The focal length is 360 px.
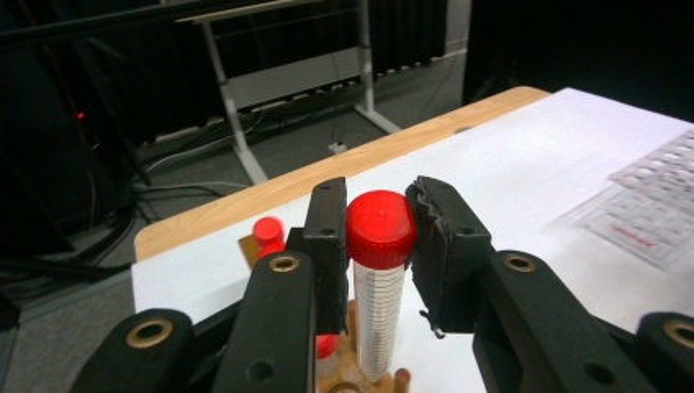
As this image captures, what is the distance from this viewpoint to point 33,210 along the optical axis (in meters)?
1.071

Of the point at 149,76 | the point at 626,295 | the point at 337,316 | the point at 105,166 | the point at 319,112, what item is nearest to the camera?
the point at 337,316

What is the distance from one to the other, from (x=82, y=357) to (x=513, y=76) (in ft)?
6.041

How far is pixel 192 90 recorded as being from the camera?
1.998 metres

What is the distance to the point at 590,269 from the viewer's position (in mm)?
353

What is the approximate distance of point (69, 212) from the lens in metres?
1.289

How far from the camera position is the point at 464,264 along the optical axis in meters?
0.075

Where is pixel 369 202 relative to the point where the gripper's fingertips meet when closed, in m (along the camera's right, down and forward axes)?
(-0.004, -0.006, -0.020)

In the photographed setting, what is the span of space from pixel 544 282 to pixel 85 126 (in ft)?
5.571

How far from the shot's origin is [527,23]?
4.378ft

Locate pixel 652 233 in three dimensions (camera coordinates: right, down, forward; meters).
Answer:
(0.299, 0.035, 0.345)

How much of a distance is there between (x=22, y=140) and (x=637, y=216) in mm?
1544

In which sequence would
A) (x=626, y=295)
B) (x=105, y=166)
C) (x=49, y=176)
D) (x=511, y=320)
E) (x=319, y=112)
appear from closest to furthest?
(x=511, y=320) < (x=626, y=295) < (x=49, y=176) < (x=105, y=166) < (x=319, y=112)

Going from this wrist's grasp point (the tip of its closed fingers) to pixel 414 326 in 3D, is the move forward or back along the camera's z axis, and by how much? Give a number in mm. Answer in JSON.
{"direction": "forward", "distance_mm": 208}

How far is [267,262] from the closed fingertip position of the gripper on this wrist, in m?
0.050

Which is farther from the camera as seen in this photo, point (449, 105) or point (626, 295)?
point (449, 105)

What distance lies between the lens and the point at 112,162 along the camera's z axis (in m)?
1.467

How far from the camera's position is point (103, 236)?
139.9cm

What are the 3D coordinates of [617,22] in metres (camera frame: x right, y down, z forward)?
(0.759, -0.491, 0.988)

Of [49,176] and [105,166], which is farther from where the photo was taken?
[105,166]

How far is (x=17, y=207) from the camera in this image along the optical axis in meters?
1.046

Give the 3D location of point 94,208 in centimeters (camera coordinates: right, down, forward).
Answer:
(-96.7, 4.4, 135.0)

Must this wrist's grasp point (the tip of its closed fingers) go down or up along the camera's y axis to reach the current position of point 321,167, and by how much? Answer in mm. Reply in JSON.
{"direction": "up", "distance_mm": 55}

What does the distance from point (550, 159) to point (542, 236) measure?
16.8 cm

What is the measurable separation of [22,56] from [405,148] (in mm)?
1195

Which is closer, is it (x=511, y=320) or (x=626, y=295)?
(x=511, y=320)

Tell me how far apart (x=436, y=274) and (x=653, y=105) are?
1212mm
